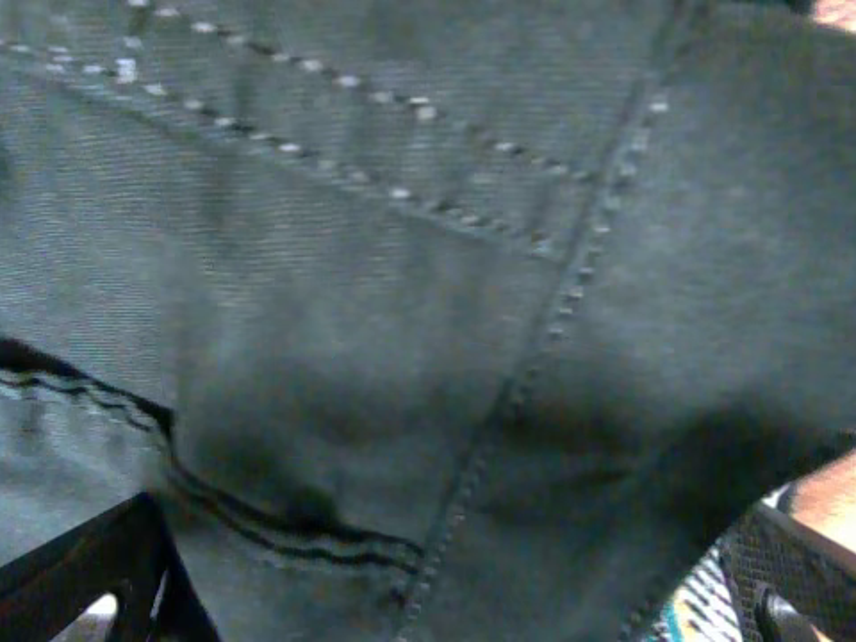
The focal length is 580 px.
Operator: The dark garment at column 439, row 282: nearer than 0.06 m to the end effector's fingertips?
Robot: Yes.
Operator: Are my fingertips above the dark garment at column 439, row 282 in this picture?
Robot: No.
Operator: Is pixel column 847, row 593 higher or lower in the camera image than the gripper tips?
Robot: Lower.
